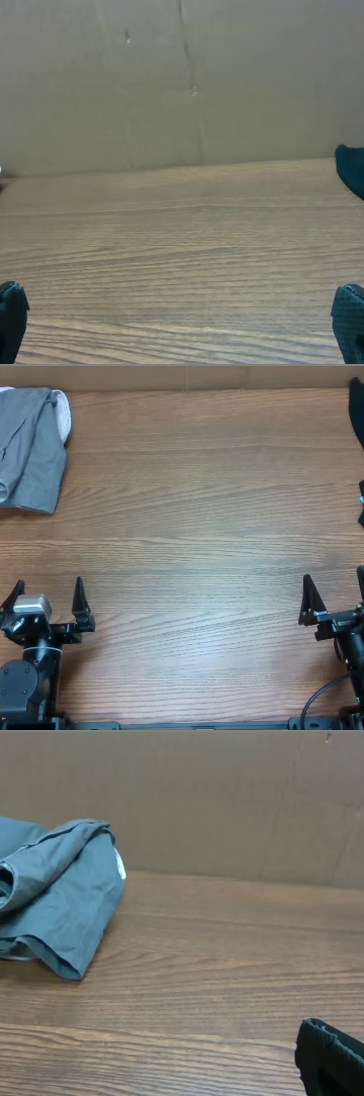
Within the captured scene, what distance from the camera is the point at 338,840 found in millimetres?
638

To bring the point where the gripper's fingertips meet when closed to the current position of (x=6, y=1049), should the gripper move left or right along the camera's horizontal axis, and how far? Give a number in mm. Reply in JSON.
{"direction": "left", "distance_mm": 134}

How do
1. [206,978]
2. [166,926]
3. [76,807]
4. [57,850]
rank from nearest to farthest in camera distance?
[57,850] → [206,978] → [166,926] → [76,807]

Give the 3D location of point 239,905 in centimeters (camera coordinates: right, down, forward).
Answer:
(9.1, -1.4, 55.0)

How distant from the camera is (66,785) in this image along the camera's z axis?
0.528 m

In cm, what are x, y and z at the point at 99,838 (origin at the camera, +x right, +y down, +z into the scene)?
(-11.3, -10.3, 43.9)

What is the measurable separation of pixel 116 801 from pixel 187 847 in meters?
0.151

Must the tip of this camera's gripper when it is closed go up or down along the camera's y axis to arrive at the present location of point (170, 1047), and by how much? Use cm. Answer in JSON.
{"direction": "down", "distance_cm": 8.4}

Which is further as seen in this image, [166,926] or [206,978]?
[166,926]

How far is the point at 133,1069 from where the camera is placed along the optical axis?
0.865 feet

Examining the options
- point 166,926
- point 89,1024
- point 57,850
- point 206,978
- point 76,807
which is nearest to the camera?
point 89,1024

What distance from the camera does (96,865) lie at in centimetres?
39.4

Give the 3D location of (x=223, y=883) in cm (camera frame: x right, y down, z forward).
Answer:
(7.3, -5.7, 62.0)

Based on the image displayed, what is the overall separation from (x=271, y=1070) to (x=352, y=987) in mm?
175

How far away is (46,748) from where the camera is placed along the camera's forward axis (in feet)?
1.627

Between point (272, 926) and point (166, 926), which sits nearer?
point (166, 926)

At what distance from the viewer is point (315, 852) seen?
2.115 feet

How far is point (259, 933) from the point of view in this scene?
479 mm

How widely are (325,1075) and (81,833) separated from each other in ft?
1.234

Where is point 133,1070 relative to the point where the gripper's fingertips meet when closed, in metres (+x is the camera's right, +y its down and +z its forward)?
(-0.028, 0.093, 0.168)

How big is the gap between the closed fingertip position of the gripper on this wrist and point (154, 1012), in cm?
23.5

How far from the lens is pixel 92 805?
1.804 feet

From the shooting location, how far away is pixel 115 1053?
0.895 ft

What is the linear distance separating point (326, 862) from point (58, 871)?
0.520m

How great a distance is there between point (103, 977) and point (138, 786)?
1.117 ft

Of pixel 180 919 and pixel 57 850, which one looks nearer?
pixel 57 850

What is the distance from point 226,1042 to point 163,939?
16.5 cm
